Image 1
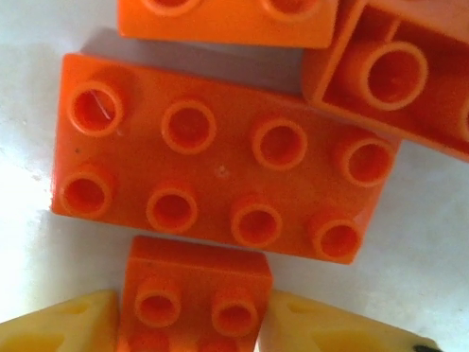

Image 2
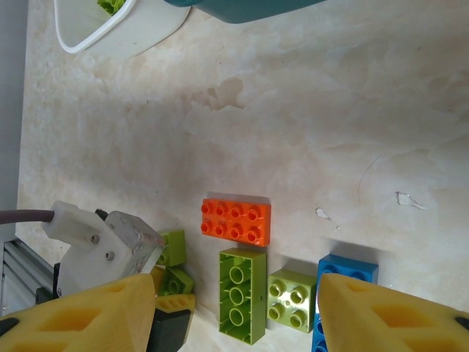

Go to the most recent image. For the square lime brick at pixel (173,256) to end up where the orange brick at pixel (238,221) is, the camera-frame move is 6.0 centimetres right, 3.8 centimetres up and 4.0 centimetres back.
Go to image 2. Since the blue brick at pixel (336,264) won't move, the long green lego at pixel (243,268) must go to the right in the image to meet it.
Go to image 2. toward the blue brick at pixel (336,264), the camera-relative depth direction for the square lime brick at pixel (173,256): closer
